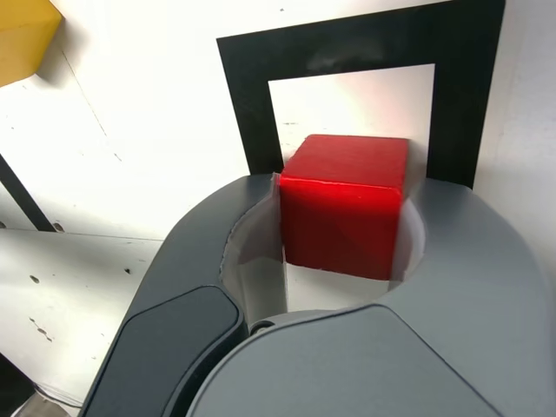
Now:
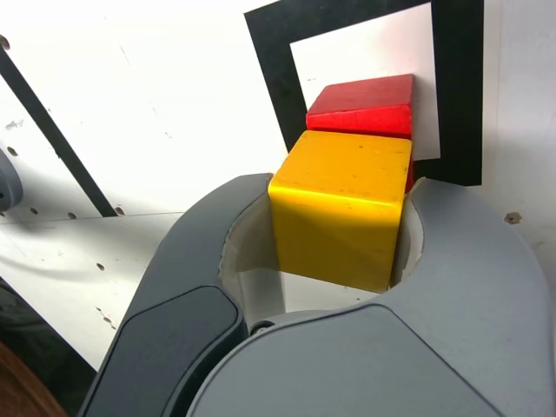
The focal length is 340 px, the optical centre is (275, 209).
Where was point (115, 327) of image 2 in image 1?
[50, 339]
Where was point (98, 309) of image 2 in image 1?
[32, 320]
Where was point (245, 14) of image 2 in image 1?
[218, 39]
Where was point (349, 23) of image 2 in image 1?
[339, 70]
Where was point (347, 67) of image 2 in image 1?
[331, 117]
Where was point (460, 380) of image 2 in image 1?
on the gripper
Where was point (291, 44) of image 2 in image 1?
[269, 82]
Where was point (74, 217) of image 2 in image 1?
[4, 227]
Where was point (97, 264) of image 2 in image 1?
[31, 276]
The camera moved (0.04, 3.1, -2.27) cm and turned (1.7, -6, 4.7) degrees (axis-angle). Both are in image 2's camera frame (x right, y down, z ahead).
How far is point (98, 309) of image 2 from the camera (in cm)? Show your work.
Match in image 1: (32, 320)
Lens distortion: small
With the camera's turn undone = (32, 320) rotated by (-1.7, 6, -4.7) degrees = (89, 341)
Parallax in y = 341 − 309 = 32 px
Pixels from centre = 341 − 209 = 132 px
Depth = (focal length × move down − pixels from centre × move ahead) / parallax = (340 × 3.1 − 132 × (-2.27)) / 32 = (1054 − (-299.64)) / 32 = 1353.64 / 32 = 42.3 cm
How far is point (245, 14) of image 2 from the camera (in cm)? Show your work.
Match in image 1: (218, 39)
Lens distortion: small
With the camera's turn undone = (218, 39) rotated by (-1.7, 6, -4.7) degrees = (242, 57)
Parallax in y = 57 − 14 = 43 px
Pixels from centre = 57 − 209 = -152 px
Depth = (focal length × move down − pixels from centre × move ahead) / parallax = (340 × 3.1 − (-152) × (-2.27)) / 43 = (1054 − 345.04) / 43 = 708.96 / 43 = 16.5 cm
